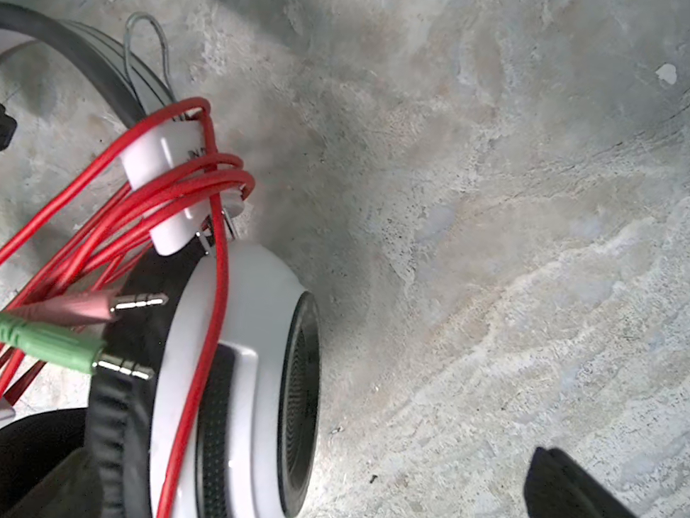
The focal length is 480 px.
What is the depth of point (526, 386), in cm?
21.7
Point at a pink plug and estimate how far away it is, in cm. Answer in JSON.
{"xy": [84, 309], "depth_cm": 13.6}
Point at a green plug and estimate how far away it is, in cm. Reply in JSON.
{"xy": [42, 340], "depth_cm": 13.0}
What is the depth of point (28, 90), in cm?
23.7
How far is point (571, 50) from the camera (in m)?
0.207
